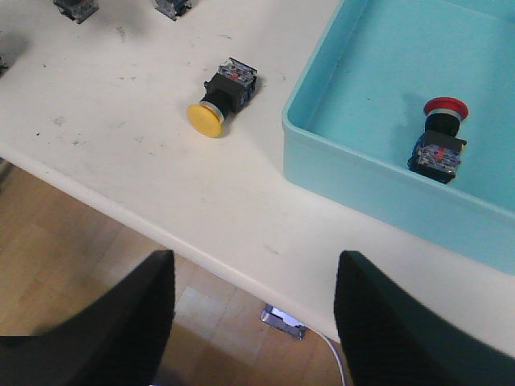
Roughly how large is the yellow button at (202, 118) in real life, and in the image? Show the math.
True span ≈ 3.9 cm
Opposite edges: (188, 107), (221, 133)
Span in pixels = √((221 - 188)² + (133 - 107)²) = 42 px
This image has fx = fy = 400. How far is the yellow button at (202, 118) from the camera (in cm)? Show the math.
Depth = focal length · true span / span in pixels = 400 · 3.9 / 42 = 37.1 cm
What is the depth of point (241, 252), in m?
0.345
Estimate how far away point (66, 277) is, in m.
1.093
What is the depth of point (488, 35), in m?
0.458
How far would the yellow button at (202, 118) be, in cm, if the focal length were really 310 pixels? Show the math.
Depth = focal length · true span / span in pixels = 310 · 3.9 / 42 = 28.8 cm
